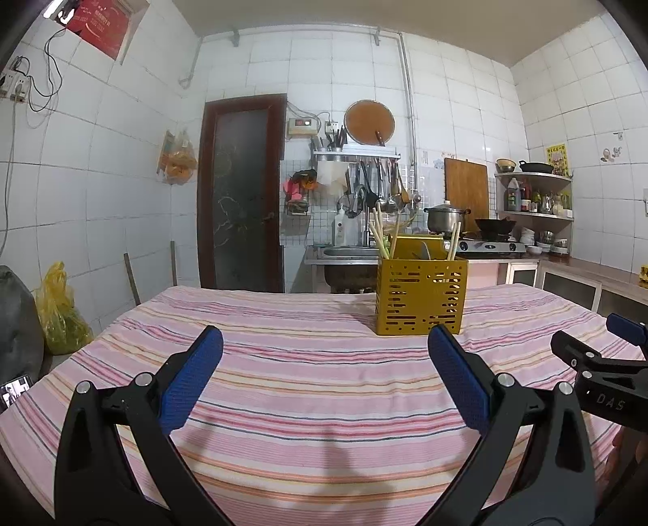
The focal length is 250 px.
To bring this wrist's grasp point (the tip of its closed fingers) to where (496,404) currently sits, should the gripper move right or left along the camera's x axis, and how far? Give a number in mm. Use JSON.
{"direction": "right", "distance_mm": 52}

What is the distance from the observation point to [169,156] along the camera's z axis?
1.42 meters

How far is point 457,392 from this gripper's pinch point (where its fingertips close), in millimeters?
78

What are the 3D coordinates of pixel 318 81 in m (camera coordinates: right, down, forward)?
(-0.037, -1.319, 1.535)

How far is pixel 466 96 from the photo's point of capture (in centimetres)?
157.9

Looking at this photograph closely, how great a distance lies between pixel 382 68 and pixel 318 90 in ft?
1.90

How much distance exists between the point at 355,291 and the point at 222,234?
104.5cm

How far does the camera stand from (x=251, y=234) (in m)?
1.71

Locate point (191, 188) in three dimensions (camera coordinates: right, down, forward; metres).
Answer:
(-0.982, -0.515, 1.628)

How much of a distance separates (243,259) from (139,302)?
80.7cm

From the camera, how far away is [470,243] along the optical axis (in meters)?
1.24

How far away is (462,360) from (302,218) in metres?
1.65

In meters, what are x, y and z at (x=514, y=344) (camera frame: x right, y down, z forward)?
(0.304, 0.139, 0.297)

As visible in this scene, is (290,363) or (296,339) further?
(296,339)

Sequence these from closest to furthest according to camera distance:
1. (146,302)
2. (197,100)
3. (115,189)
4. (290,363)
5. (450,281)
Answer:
(290,363) < (450,281) < (146,302) < (115,189) < (197,100)

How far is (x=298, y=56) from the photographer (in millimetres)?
1488

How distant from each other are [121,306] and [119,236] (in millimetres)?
390

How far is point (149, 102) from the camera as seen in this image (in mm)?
1110

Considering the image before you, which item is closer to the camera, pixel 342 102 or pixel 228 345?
pixel 228 345

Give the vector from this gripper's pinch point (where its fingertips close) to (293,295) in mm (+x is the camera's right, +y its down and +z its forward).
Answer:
(-71, 53, 453)

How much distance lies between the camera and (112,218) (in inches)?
38.71

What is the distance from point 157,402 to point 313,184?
1.58m

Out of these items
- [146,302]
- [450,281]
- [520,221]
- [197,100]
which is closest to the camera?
[450,281]

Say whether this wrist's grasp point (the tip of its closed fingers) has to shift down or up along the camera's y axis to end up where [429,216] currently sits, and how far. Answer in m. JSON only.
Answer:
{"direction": "up", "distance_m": 0.290}

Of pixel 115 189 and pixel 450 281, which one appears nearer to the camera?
pixel 450 281

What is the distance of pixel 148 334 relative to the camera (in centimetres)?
32.0

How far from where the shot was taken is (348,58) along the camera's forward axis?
1506 mm
